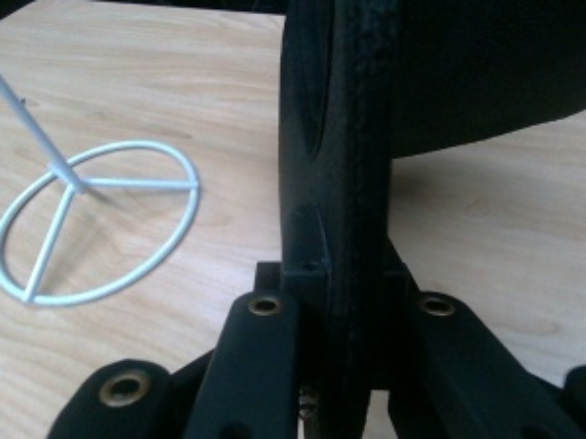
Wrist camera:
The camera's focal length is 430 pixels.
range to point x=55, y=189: 30.0 cm
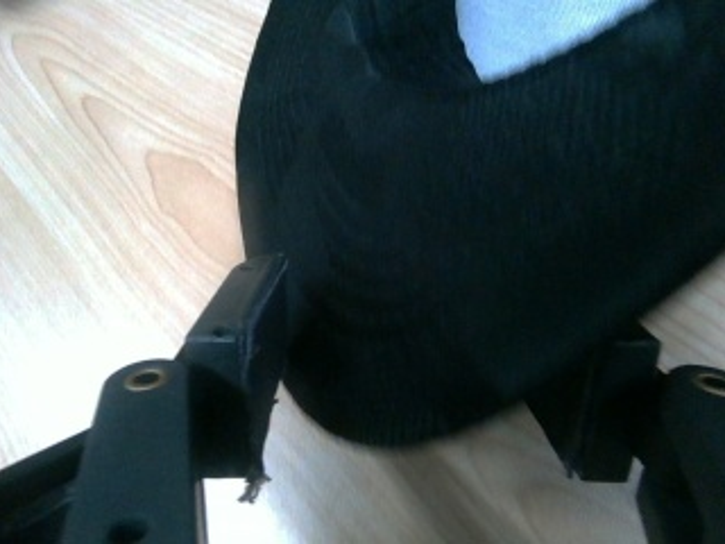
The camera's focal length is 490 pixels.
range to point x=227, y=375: 7.1 cm
